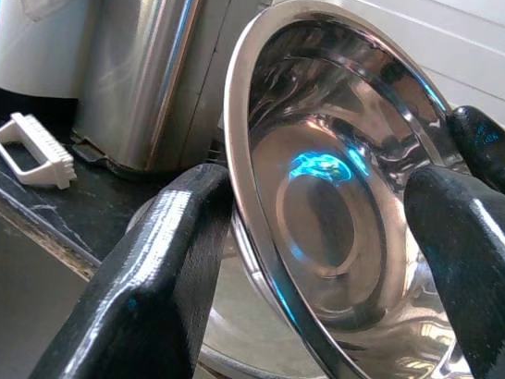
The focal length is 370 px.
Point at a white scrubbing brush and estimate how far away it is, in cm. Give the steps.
Position in the image: (25, 129)
Endpoints: (15, 174), (53, 138)
Size in the image = √((53 − 15)² + (174 − 138)²) = 52 px
Real size ≈ 3.9 cm
Depth = focal length × real size / size in the image = 370 × 3.9 / 52 = 27.8 cm
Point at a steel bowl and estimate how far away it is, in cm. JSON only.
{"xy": [333, 116], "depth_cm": 17.7}
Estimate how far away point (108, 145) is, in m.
0.323
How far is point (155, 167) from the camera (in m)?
0.338
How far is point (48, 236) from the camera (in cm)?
23.4
